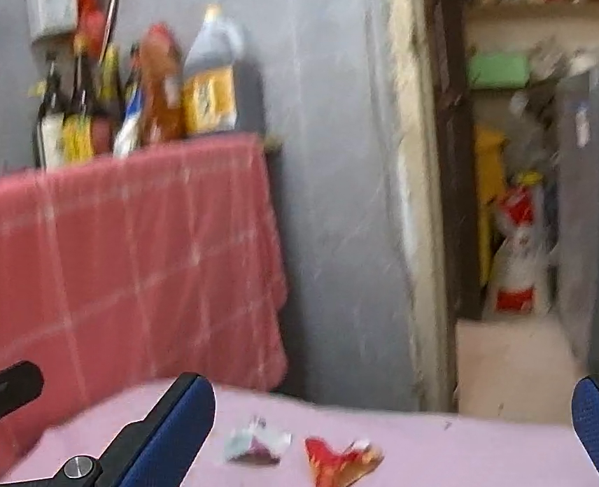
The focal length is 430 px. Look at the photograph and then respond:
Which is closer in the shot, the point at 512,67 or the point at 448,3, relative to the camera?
the point at 448,3

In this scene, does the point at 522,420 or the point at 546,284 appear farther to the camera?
the point at 546,284

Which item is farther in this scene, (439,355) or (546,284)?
(546,284)

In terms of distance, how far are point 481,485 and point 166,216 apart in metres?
0.43

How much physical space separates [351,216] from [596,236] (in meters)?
0.62

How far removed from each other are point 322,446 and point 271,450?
54 millimetres

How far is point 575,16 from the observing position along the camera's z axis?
1.41 meters

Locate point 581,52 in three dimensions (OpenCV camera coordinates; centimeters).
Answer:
(117.0, -85.1, 143.2)

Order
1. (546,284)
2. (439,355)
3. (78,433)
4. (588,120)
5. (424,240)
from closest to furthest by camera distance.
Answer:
(78,433) < (424,240) < (439,355) < (588,120) < (546,284)

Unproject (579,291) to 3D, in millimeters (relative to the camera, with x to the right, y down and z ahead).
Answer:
(780, 136, 1023)

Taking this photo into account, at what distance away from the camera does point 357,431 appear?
1.058 feet

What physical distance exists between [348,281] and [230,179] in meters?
0.28

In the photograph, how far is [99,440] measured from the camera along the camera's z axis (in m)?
0.34

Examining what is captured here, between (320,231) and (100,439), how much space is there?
51.0 centimetres

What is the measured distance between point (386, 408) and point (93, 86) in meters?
0.85

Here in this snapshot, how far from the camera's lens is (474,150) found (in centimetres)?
137.5

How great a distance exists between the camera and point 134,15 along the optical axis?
0.83m

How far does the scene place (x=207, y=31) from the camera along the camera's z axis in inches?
26.96

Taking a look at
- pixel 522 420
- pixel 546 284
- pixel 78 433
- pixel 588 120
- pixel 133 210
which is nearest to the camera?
pixel 78 433

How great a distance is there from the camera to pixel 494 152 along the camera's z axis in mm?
1407

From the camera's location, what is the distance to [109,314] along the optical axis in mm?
436

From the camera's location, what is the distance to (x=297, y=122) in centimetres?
71.6

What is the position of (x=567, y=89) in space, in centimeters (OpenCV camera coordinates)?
(73.2, -44.9, 98.4)
